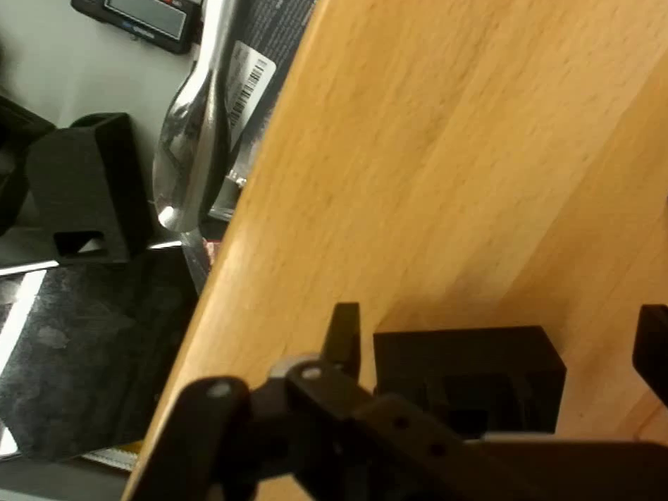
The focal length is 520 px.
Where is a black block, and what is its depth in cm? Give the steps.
Pixel: (483, 375)
Endpoints: (377, 387), (564, 379)
Size in pixels = √((564 - 377)² + (387 - 379)²) = 187 px
True size ≈ 7.4 cm
Distance = focal length · true size / size in pixels = 520 · 7.4 / 187 = 20.6 cm
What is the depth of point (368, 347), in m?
0.227
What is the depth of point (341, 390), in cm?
10.9
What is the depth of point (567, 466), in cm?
8.9
